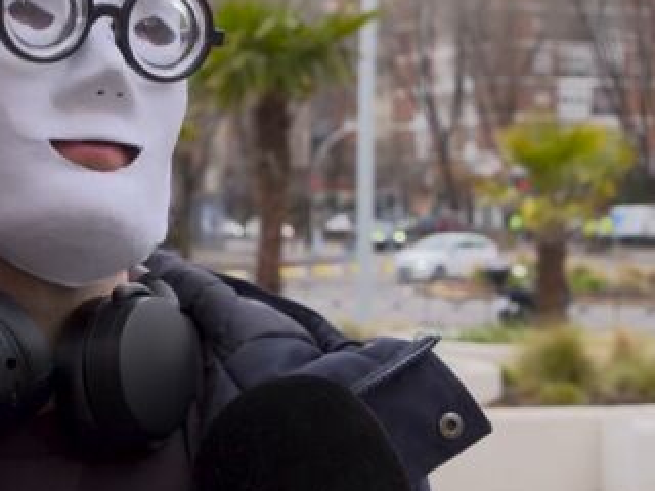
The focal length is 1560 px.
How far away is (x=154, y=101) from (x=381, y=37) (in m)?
54.1

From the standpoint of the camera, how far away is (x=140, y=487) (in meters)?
1.56

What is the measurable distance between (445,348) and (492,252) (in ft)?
80.7

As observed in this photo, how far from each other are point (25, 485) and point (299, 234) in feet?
204

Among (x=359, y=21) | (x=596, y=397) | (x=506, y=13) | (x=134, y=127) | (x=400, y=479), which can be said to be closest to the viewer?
(x=400, y=479)

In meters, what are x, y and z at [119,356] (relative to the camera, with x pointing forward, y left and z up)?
(1.49, 0.20, -0.11)

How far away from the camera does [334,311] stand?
2498 centimetres

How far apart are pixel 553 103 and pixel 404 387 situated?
53320 millimetres

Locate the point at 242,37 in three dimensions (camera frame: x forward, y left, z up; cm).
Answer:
(1351, 74, 181)

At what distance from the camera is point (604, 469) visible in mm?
9558

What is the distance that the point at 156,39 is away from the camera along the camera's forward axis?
1618 mm

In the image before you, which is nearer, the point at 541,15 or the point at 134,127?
the point at 134,127

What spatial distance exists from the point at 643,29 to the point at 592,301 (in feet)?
73.4

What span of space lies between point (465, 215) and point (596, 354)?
55.6m

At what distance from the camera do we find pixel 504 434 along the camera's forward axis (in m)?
9.42

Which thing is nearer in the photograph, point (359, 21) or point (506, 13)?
point (359, 21)

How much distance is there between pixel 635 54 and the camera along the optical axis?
2045 inches

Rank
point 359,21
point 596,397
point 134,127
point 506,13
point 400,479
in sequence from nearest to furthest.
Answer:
point 400,479
point 134,127
point 596,397
point 359,21
point 506,13

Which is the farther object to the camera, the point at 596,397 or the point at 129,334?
the point at 596,397

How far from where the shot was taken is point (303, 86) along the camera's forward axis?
1374 centimetres

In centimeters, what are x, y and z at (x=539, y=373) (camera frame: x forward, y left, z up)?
(1087, -146, -88)

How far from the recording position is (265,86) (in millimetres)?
13656

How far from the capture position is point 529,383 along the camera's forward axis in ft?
35.3
